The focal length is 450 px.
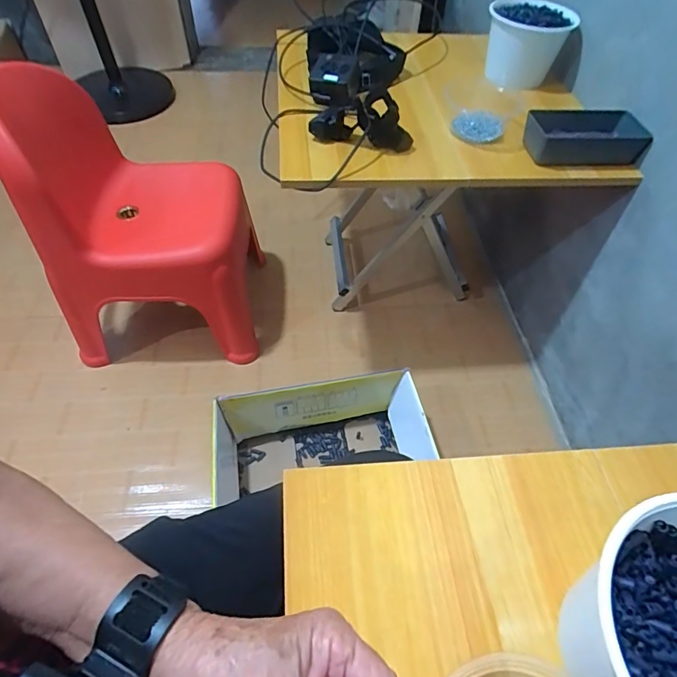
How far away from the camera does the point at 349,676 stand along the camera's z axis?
24.2cm

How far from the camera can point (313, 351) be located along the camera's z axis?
112.7cm

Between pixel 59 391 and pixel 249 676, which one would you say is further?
pixel 59 391

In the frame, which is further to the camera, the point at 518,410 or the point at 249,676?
the point at 518,410

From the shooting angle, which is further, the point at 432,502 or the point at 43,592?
the point at 432,502

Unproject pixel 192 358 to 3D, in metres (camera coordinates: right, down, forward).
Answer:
(-0.354, 0.048, 1.087)

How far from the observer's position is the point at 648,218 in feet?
2.446

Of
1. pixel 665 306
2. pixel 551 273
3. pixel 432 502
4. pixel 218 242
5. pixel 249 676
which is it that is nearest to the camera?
pixel 249 676

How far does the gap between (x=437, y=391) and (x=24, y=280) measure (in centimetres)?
114.2

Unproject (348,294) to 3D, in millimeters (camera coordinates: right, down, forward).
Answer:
(26, -112, 1130)

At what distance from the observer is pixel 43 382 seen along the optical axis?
1.052 m

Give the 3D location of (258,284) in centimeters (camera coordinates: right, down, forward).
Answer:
(-21.6, -14.6, 121.4)

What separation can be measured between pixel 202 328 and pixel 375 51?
0.740 meters

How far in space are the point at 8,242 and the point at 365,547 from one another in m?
1.468

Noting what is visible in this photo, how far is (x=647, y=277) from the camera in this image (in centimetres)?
75.7

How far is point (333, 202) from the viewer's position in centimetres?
147.4

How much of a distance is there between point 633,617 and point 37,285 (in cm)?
135.5

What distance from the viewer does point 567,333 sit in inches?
38.44

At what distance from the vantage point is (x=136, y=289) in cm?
89.4

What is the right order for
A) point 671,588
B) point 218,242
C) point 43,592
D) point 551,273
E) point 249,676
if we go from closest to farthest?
point 249,676 < point 43,592 < point 671,588 < point 218,242 < point 551,273

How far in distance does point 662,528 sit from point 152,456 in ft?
2.879

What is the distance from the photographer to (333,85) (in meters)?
0.796

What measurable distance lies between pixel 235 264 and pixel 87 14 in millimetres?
1627
